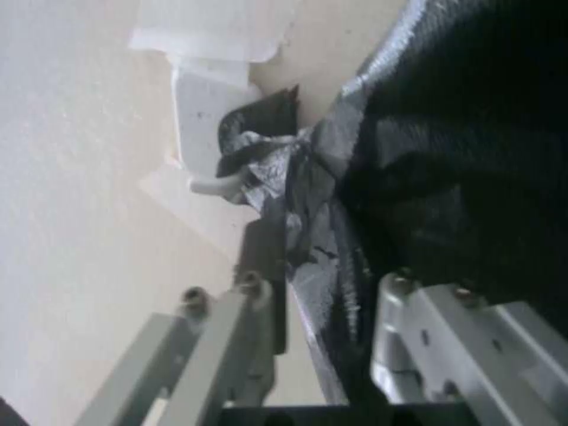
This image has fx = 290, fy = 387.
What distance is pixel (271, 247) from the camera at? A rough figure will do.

11 cm

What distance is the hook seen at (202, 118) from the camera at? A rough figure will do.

16 cm

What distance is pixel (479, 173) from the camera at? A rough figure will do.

9 cm

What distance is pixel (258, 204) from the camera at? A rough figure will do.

13 cm

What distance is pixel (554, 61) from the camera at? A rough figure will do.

8 cm

